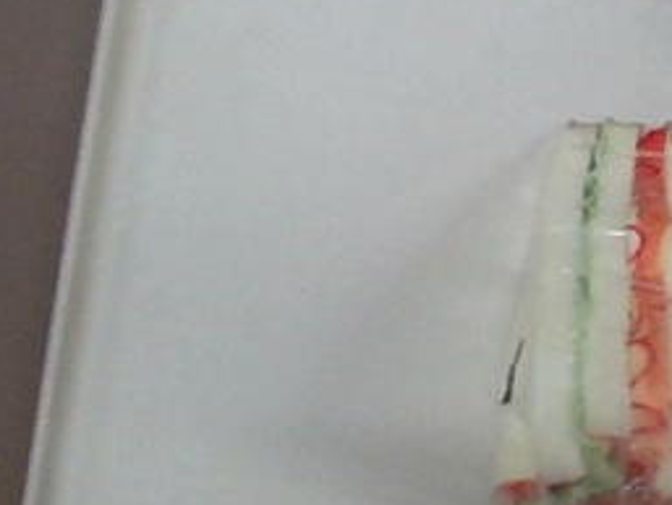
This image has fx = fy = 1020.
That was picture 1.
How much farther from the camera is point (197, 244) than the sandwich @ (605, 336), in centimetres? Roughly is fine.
8
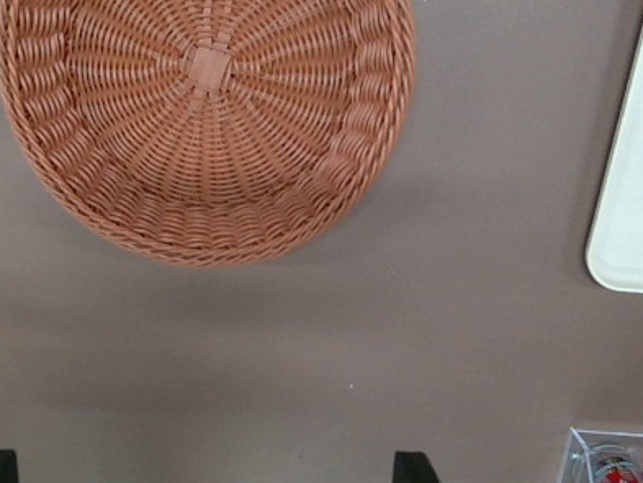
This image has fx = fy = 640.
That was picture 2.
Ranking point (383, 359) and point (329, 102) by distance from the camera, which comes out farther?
point (383, 359)
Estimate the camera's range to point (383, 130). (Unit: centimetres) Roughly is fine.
45
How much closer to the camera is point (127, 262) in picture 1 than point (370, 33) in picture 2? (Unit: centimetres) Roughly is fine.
8
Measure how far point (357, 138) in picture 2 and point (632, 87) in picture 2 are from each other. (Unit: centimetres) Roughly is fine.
21
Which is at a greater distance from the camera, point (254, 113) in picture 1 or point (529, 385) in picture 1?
point (254, 113) in picture 1
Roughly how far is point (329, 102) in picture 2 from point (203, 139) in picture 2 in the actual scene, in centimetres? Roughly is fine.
10
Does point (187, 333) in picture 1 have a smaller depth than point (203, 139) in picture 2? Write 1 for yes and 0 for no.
1
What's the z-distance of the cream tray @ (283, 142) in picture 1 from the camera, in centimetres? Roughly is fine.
37
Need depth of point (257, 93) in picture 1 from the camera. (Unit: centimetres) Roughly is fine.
37
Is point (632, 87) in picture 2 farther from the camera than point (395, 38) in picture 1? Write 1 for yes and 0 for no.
1
